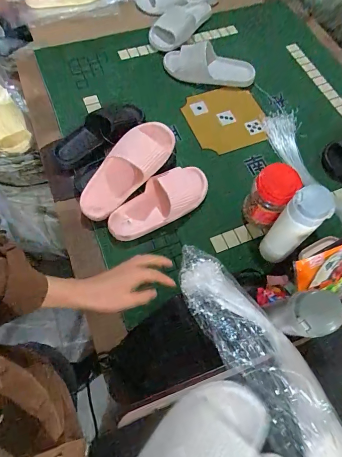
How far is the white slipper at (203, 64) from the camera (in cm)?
92.1
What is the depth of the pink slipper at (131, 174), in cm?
70.2
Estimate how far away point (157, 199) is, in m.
0.697
